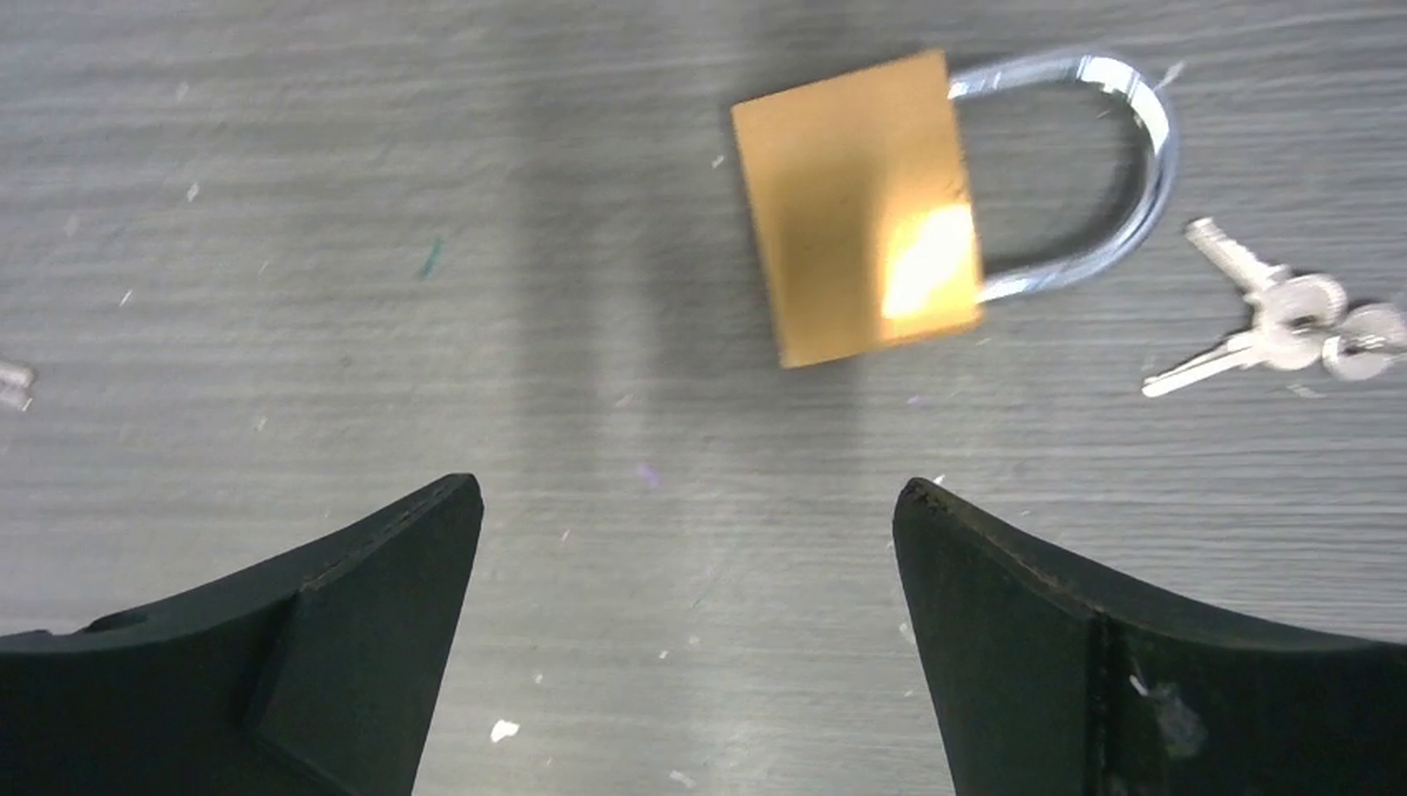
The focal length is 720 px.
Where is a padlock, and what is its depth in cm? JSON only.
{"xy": [847, 140], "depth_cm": 16.9}
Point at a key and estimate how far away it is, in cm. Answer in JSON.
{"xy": [1364, 344], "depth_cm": 17.8}
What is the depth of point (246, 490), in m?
0.23
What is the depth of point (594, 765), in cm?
25.0
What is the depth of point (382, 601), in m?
0.10
